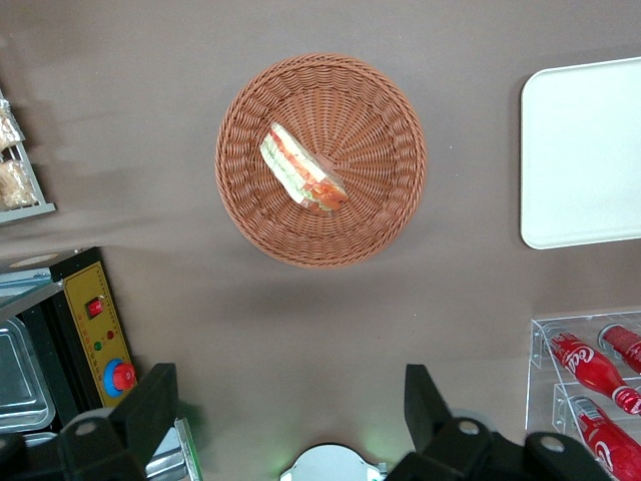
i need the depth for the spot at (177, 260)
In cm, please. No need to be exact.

The camera is 63 cm from the spot at (177, 260).

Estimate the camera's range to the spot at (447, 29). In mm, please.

About 545 mm.

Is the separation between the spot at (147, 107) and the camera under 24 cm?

No.

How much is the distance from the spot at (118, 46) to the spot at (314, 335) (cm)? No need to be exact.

Straight line: 53 cm.

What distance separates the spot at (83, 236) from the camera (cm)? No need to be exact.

Estimated at 63 cm.

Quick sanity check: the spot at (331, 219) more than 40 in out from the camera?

No.

